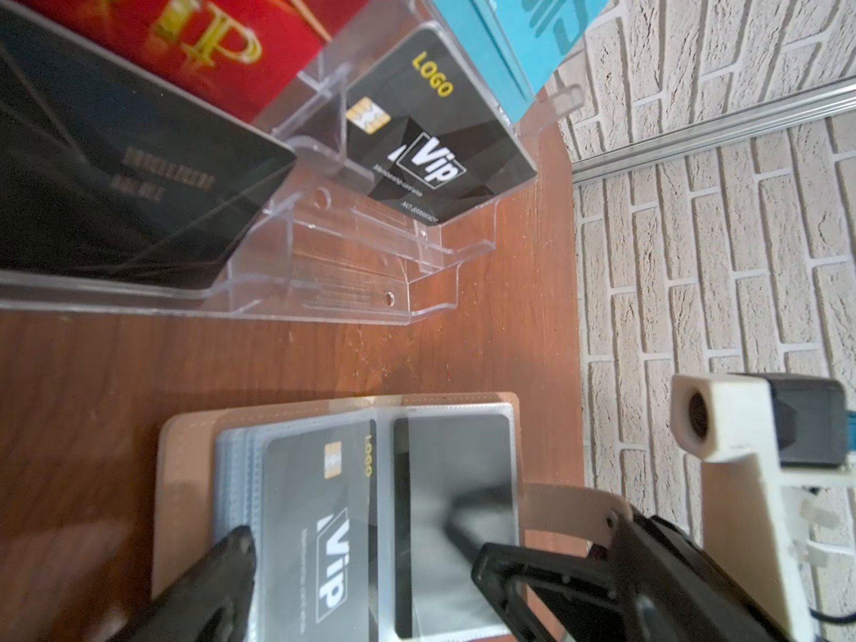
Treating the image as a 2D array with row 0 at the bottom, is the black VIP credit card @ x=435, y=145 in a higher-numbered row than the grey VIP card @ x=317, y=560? yes
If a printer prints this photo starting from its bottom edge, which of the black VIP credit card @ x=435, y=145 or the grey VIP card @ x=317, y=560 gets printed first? the grey VIP card
